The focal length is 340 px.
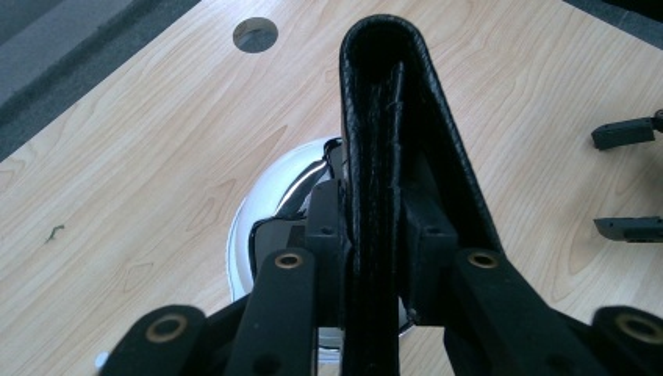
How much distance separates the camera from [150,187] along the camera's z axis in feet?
1.015

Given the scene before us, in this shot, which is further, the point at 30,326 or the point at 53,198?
the point at 53,198

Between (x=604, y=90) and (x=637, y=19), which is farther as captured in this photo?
(x=637, y=19)

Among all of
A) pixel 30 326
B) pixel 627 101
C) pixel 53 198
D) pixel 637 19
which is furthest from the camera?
pixel 637 19

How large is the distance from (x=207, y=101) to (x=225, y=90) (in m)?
0.022

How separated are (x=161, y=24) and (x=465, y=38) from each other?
112.8 centimetres

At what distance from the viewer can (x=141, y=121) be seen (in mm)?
333

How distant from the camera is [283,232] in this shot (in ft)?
0.584

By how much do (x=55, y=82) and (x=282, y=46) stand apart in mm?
1098

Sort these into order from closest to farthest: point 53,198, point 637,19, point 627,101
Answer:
point 53,198
point 627,101
point 637,19

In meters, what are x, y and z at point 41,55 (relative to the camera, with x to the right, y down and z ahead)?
(-0.946, -0.432, 1.097)

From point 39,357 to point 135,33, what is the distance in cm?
115.9

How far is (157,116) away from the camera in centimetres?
33.4

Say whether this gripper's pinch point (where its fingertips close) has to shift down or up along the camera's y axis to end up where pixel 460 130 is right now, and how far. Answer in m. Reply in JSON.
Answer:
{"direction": "up", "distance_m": 0.062}

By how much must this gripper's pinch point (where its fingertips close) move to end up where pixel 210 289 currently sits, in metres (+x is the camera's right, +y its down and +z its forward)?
(-0.110, 0.075, 0.165)

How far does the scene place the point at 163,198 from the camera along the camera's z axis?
306 mm

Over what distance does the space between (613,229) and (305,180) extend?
240 mm

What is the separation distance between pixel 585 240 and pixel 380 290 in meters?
0.284

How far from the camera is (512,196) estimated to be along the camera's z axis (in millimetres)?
299

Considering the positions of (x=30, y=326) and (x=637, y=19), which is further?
(x=637, y=19)

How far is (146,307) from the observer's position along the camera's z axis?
0.275 meters

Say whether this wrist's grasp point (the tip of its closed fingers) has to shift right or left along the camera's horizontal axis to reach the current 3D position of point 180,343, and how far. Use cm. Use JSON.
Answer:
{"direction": "left", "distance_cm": 3.4}

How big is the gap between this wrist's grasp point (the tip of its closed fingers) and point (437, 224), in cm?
3.8

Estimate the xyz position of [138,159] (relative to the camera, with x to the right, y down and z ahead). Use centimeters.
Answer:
(-18.3, -2.8, 31.9)

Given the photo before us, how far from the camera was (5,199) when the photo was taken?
0.309m

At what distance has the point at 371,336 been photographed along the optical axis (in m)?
0.085

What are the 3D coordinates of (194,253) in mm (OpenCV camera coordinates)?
(-117, 55, 289)
